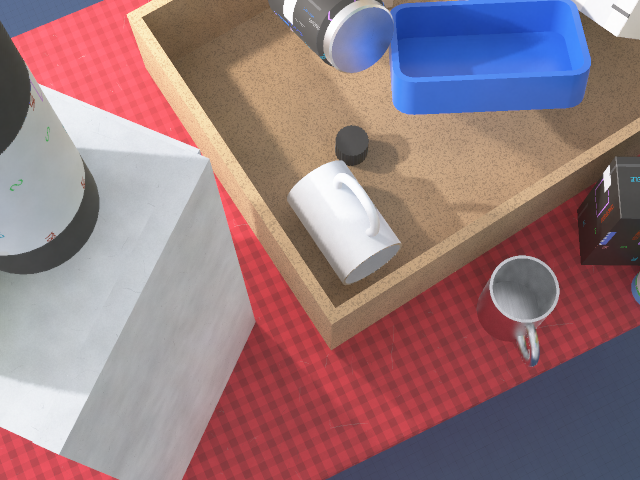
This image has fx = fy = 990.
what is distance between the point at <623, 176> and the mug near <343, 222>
0.280 meters
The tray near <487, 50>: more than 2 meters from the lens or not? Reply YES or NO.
NO
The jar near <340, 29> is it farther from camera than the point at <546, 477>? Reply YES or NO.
NO
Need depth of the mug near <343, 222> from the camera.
1.019 meters
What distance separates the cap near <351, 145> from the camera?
1.094 meters
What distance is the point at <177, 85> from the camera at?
1.021 meters
